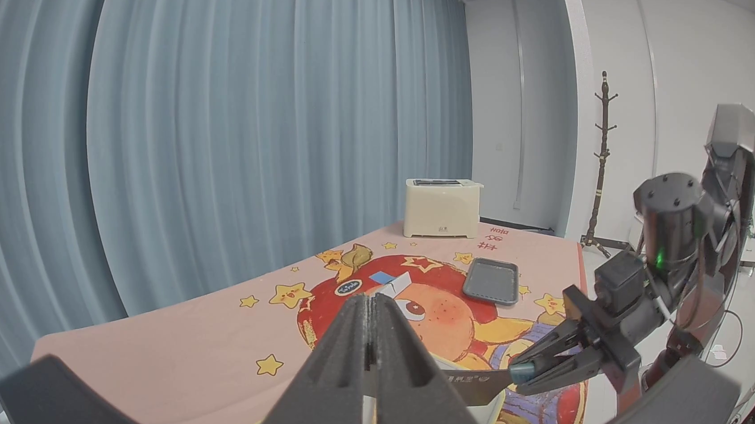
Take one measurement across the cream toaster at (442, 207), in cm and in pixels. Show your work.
Physical span ≈ 22.1 cm
Endpoints: (404, 207), (479, 208)
Span in pixels = √((479 − 404)² + (208 − 207)²) = 75 px
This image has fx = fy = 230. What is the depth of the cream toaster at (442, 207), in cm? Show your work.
Distance = focal length × physical span / span in pixels = 230 × 22.1 / 75 = 67.8 cm
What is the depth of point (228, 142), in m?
0.829
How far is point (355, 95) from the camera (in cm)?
125.8
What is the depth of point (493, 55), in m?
2.432
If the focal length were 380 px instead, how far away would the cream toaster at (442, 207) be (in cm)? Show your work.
Distance = focal length × physical span / span in pixels = 380 × 22.1 / 75 = 112.0 cm
